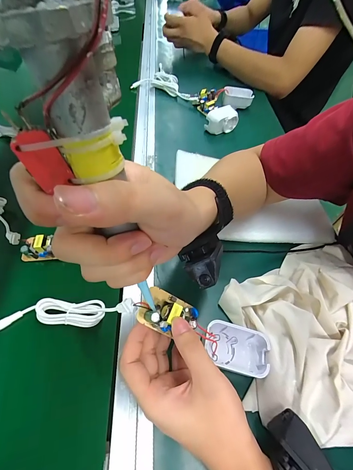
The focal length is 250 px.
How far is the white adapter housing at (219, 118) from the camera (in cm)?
53.3
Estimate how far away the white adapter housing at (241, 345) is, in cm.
27.4
